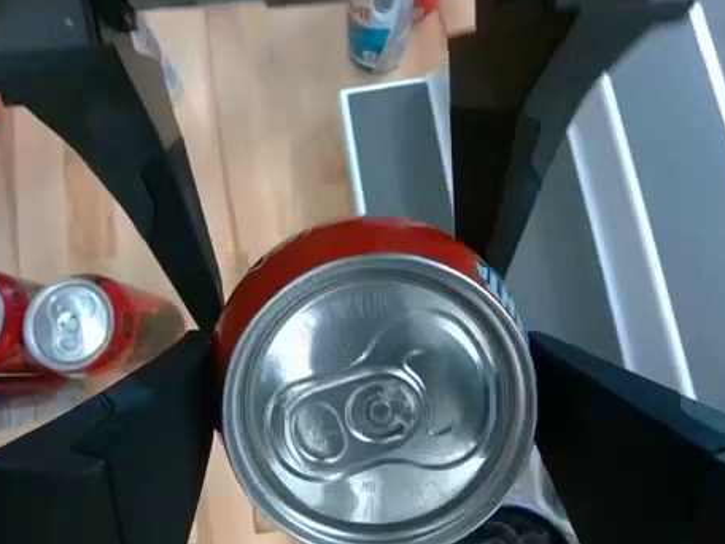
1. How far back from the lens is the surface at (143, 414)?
69 mm from the camera.
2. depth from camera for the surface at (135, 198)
Approximately 104 mm.
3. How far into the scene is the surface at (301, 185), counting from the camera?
442 mm.
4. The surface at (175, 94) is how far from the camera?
That's 457 mm.
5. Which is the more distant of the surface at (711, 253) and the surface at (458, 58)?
the surface at (711, 253)
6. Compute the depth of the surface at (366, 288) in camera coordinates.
88 mm or so.
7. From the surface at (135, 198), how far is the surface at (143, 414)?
Roughly 52 mm.
